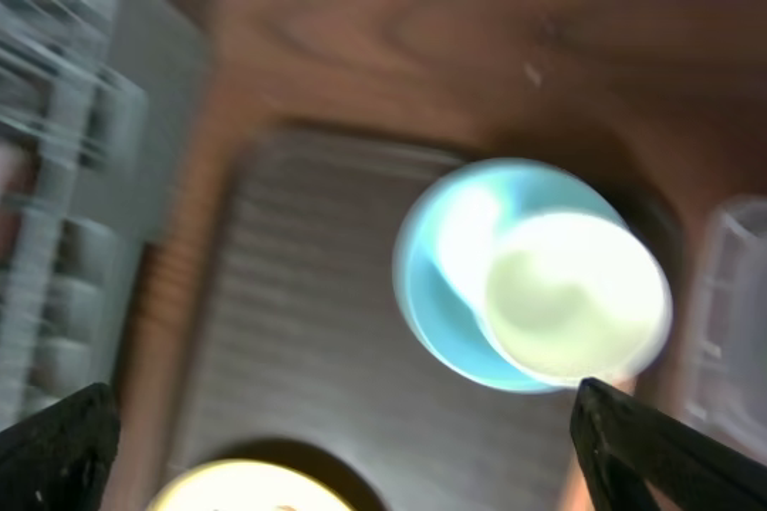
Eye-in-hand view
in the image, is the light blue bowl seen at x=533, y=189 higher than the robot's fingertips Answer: Yes
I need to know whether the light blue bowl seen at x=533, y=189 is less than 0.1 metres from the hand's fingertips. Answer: No
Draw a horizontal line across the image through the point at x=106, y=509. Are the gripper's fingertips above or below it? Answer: Above
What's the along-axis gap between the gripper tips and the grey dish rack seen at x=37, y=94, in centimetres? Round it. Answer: 33
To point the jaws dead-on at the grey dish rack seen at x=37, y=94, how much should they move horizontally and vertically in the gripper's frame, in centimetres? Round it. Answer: left by 25, then up by 3
